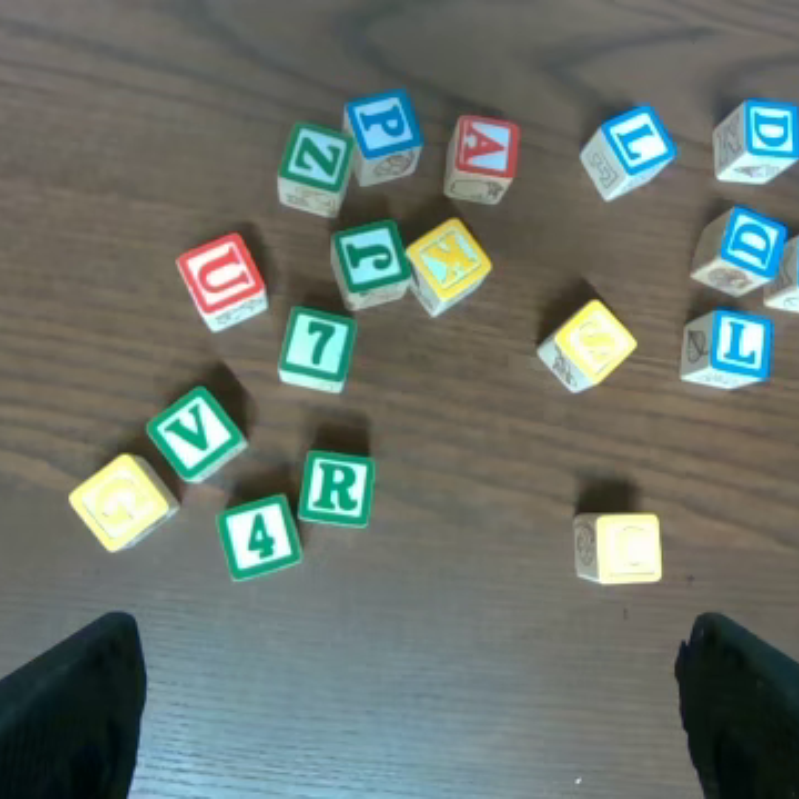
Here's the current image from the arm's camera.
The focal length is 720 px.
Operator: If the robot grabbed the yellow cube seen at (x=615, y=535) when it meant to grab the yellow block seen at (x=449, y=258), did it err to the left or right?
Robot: Right.
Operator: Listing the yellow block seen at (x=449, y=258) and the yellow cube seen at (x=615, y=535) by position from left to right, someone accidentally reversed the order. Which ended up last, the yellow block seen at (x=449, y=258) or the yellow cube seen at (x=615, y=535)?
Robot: The yellow block.
